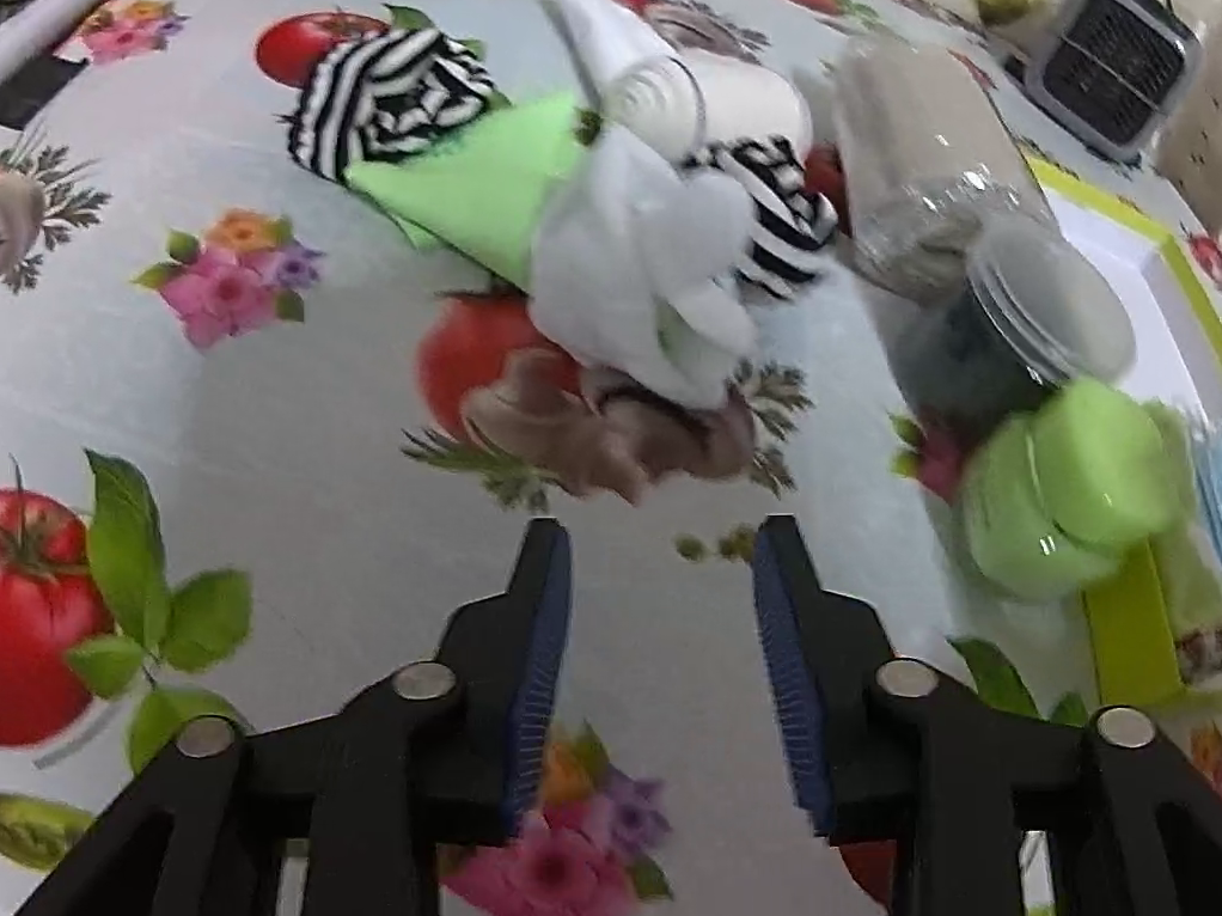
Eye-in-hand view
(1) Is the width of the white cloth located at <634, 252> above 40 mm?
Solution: Yes.
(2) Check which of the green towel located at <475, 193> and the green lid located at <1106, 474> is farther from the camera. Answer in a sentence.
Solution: Between the green towel located at <475, 193> and the green lid located at <1106, 474>, the more distant from the lens is the green towel.
